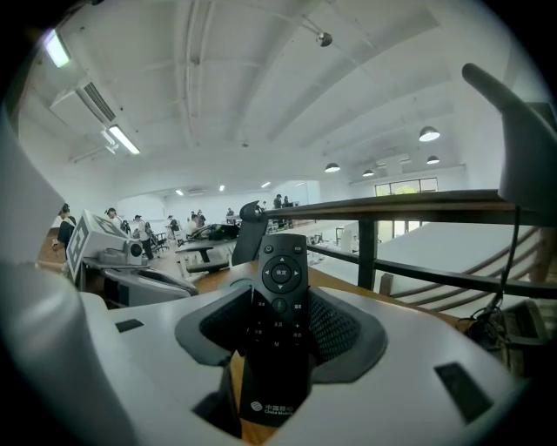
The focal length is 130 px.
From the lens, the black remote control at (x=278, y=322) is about 0.088 metres away.
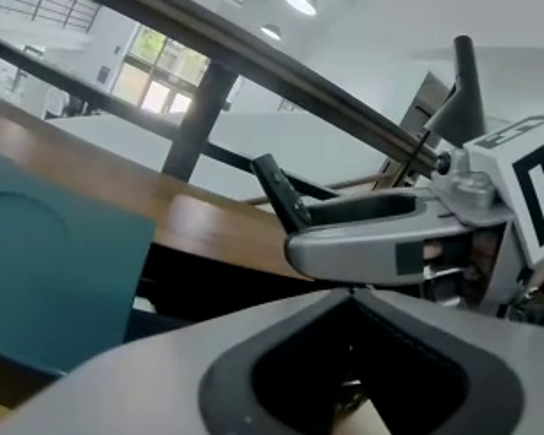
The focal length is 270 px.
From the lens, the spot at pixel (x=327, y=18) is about 4.584 metres away.
